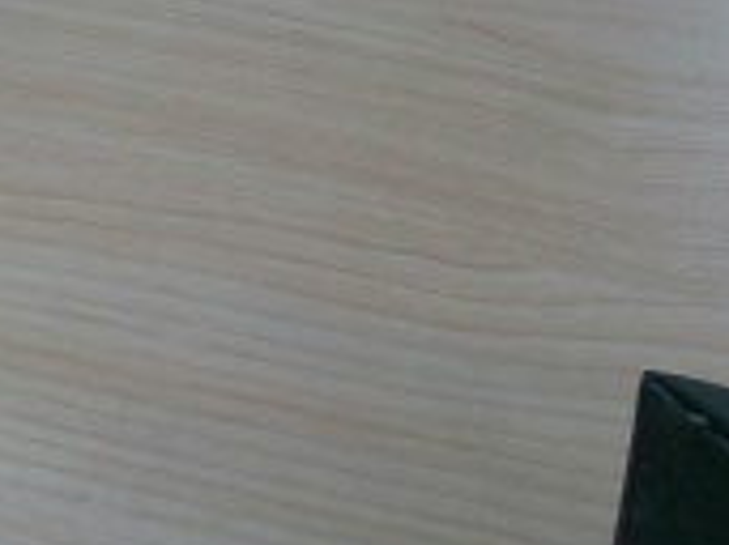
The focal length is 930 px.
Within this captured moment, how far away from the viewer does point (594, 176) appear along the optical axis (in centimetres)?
23.2

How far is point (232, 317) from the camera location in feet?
0.630

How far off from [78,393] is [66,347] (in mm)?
13

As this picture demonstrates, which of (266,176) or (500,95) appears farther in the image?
(500,95)

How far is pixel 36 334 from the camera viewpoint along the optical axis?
0.185m

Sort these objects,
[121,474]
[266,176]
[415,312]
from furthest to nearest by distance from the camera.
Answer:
[266,176], [415,312], [121,474]

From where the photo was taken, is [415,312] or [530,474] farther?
[415,312]

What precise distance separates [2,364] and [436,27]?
0.159m

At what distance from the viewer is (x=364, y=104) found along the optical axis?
0.247 m

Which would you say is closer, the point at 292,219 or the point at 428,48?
the point at 292,219

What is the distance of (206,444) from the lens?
0.169 m

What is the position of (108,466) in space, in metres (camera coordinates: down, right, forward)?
(0.036, -0.047, 0.164)

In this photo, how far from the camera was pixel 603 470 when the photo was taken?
17.3cm

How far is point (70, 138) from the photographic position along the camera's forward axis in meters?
0.230

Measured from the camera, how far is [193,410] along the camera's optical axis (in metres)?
0.174

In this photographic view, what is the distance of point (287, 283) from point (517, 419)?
0.056 m

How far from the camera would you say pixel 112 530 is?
0.155 meters

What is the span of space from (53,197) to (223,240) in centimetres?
4.4

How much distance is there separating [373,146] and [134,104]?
0.209 feet

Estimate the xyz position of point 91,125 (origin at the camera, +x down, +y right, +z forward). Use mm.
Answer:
(-38, -70, 234)

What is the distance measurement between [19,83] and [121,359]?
0.344 ft

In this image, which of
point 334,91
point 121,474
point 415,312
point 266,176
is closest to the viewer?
point 121,474

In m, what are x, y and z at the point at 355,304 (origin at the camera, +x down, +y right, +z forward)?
(0.007, -0.002, 0.197)
